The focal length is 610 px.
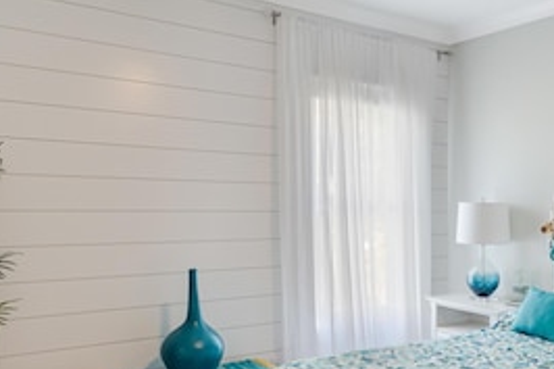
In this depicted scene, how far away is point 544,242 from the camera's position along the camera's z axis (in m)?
3.73

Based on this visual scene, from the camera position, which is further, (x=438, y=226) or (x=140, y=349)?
(x=438, y=226)

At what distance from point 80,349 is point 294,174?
150cm

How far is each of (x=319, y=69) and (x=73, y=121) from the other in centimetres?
145

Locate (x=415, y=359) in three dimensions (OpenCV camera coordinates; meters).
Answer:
(0.60, 0.76, 2.55)

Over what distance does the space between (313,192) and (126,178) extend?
1.07 m

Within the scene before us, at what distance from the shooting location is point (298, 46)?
3.97m

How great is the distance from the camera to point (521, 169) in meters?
3.93

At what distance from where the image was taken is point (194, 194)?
3.70m

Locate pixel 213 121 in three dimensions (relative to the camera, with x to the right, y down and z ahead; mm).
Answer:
(-329, -352, 3772)

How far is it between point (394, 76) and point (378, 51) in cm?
21

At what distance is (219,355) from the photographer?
333 centimetres

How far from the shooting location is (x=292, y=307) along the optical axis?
384 centimetres

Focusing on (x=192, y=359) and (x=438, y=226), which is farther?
(x=438, y=226)

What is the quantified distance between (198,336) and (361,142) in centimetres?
166

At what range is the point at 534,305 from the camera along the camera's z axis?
2930mm

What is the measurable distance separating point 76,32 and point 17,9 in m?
0.25

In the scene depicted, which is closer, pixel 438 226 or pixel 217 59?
pixel 217 59

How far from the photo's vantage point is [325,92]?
403cm

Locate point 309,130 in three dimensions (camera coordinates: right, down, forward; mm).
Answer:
(226, -337, 3959)

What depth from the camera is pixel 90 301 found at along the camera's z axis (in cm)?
345
